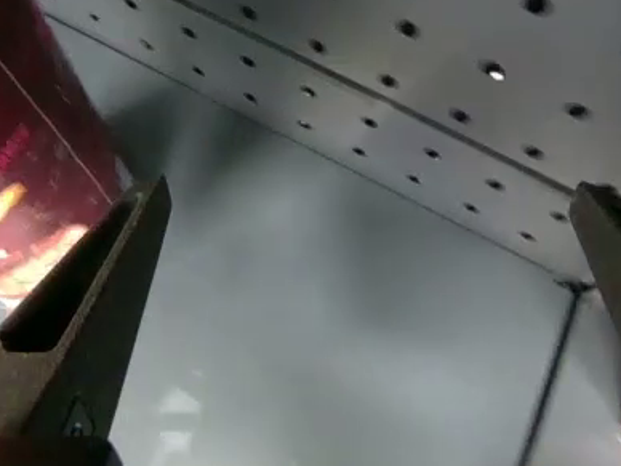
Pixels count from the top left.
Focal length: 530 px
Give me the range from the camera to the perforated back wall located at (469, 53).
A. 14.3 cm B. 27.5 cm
A
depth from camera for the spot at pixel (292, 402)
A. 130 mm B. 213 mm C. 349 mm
B
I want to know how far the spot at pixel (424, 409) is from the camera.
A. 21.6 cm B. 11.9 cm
A
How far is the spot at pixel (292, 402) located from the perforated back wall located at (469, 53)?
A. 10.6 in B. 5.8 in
B
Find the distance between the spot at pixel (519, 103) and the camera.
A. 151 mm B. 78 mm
A
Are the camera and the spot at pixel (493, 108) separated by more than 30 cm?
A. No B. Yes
A
